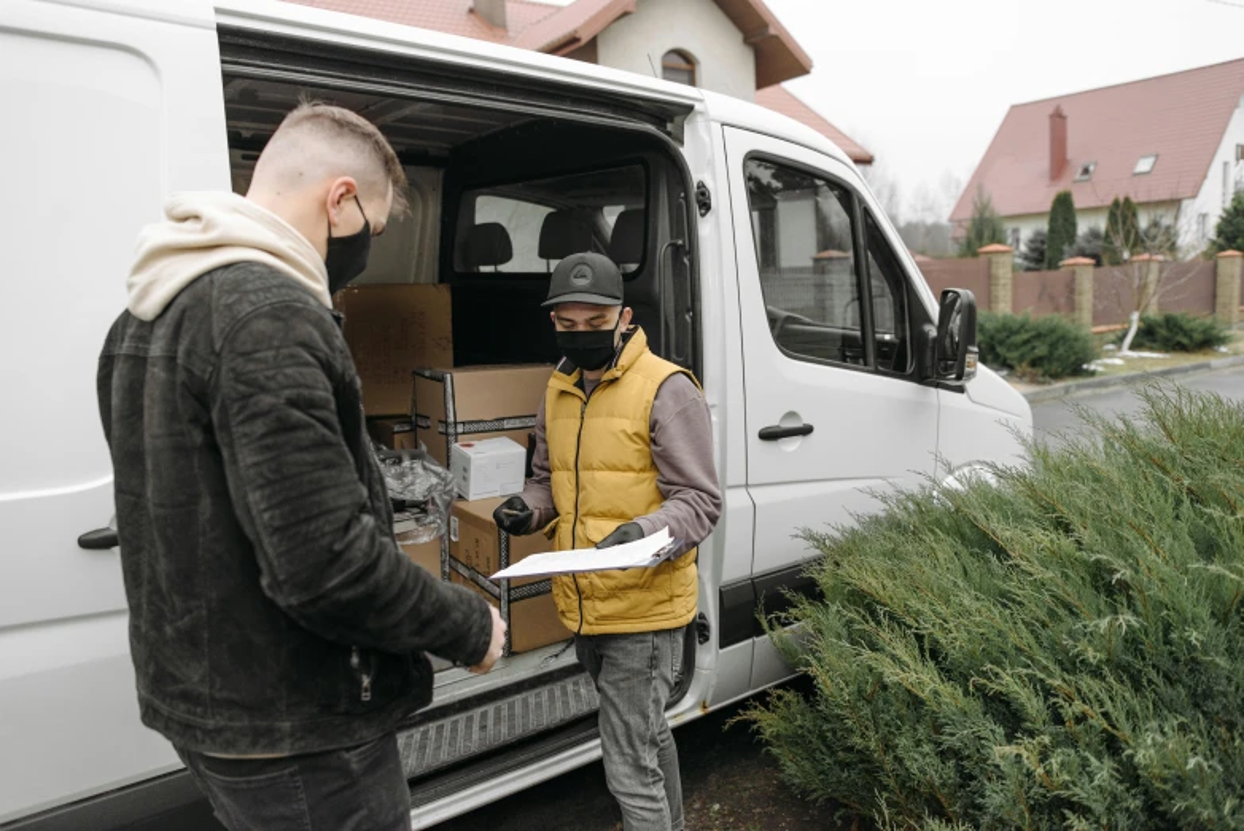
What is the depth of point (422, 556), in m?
3.871
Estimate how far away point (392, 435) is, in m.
4.266
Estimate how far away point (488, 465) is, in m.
3.732
